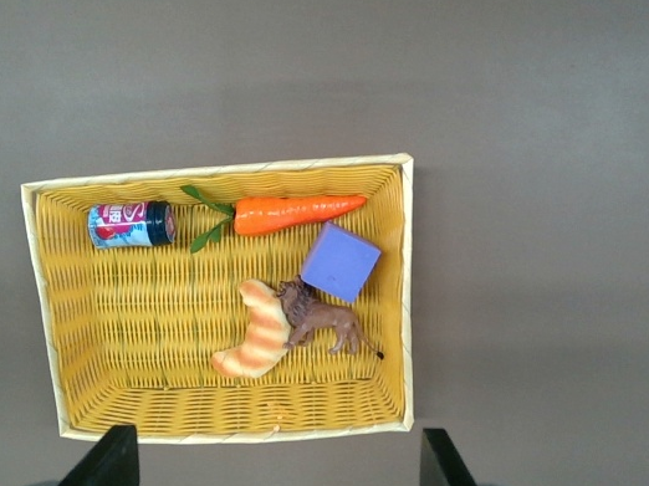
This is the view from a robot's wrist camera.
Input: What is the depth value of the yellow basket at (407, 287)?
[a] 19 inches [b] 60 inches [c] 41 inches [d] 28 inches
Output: a
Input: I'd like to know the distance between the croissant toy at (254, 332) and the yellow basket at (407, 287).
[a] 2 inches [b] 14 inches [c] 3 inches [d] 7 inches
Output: d
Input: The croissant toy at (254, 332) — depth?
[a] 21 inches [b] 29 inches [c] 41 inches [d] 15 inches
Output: a
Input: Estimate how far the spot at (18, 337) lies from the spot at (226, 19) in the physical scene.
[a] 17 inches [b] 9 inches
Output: a
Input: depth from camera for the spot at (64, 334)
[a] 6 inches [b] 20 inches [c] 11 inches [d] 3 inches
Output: b
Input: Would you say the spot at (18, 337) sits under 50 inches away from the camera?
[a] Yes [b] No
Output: a
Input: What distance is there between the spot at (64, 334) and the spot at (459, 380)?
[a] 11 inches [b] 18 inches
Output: b
